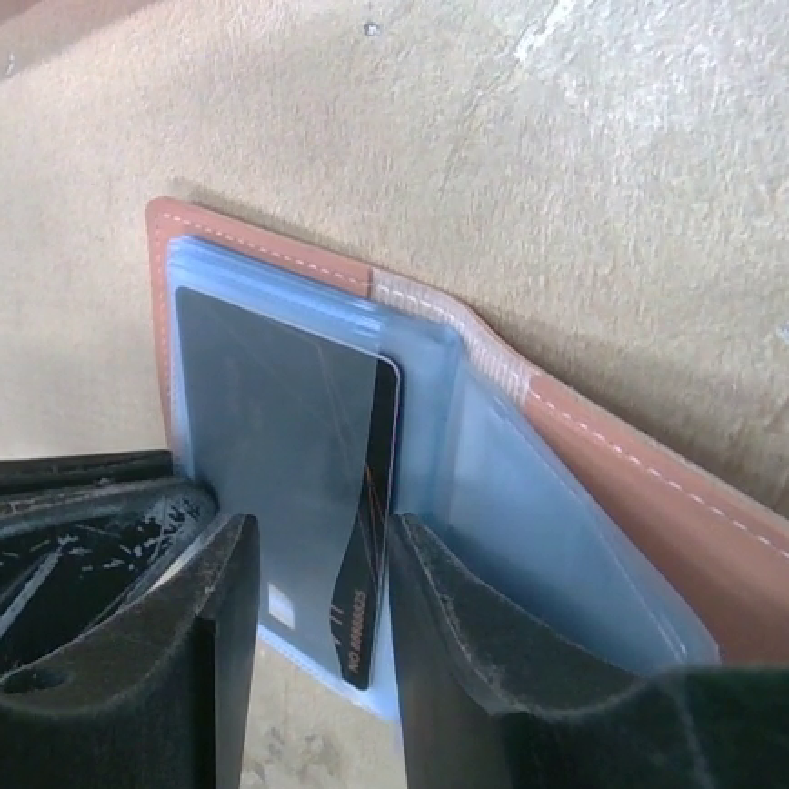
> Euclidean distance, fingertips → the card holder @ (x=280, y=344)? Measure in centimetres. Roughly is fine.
around 4 centimetres
